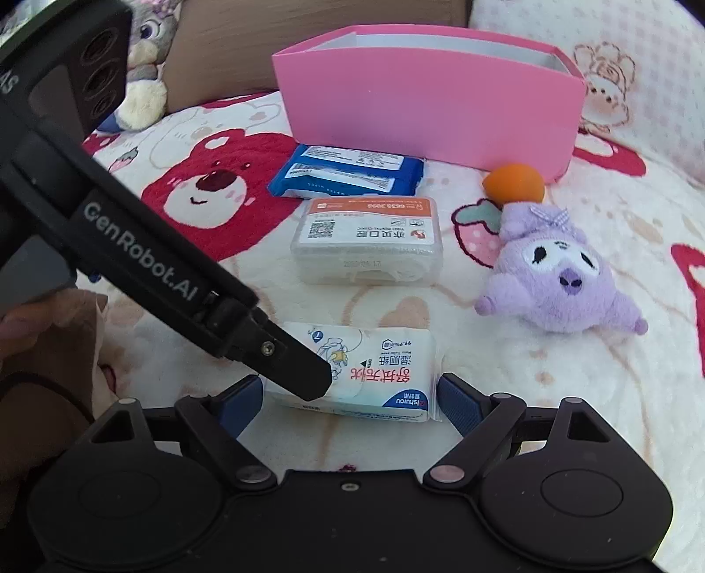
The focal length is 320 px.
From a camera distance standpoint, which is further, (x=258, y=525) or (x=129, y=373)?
(x=129, y=373)

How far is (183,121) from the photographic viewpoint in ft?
1.568

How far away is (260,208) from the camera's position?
269 millimetres

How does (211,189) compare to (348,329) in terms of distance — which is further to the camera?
(211,189)

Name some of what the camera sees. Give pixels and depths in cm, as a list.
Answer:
- purple plush (560, 282): 14.5 cm
- small white wipes pack (378, 375): 14.3 cm
- orange label (367, 208): 20.4 cm
- blue wipes pack (347, 176): 25.0 cm
- pink box (422, 115): 24.7 cm
- rabbit plush (146, 66): 47.0 cm

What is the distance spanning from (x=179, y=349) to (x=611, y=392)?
0.252 meters

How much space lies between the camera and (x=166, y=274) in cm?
6.4

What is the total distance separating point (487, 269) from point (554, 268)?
5.3cm

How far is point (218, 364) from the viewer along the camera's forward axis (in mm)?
175

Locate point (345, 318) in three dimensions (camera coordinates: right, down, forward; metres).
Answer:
(-0.002, 0.008, 0.188)

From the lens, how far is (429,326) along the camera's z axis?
177mm

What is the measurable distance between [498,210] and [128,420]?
0.263 m

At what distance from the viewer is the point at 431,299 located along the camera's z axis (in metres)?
0.189

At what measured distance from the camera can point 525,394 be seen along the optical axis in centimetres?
14.2

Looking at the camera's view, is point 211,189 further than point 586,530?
Yes

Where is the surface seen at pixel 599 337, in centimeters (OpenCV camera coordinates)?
(14.7, 1.9, 15.1)

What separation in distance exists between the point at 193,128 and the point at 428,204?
0.447 meters

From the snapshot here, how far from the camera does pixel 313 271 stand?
0.200 metres
